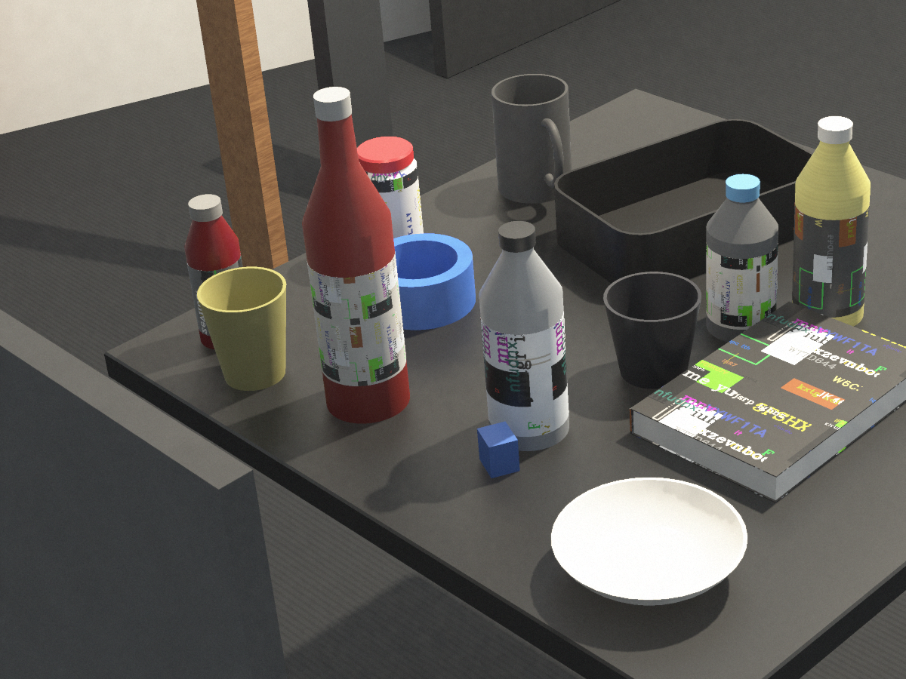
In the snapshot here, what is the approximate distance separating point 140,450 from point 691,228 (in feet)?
3.144

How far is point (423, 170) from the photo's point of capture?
357.0 centimetres

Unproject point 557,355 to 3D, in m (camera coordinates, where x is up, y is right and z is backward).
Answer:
(-0.014, 0.087, -1.502)

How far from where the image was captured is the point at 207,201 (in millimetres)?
1660

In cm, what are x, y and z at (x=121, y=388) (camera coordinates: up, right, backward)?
(-2.5, -16.7, -90.1)

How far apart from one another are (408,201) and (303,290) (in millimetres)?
137

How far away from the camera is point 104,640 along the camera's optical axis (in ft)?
3.332

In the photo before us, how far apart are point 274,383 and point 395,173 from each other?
26.2 centimetres

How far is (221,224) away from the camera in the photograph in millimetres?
1664

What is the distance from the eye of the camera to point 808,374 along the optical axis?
1557 mm

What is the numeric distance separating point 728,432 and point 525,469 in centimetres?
17.3

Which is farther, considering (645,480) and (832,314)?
(832,314)

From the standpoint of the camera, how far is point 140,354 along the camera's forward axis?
1.719 meters

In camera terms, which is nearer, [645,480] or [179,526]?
[179,526]

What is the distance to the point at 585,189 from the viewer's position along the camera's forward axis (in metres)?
1.855

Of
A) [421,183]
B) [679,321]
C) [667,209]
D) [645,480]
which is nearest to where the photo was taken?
[645,480]

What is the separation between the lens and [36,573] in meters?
1.053

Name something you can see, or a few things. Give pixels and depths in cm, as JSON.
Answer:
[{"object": "bottle", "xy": [741, 260], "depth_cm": 161.1}]
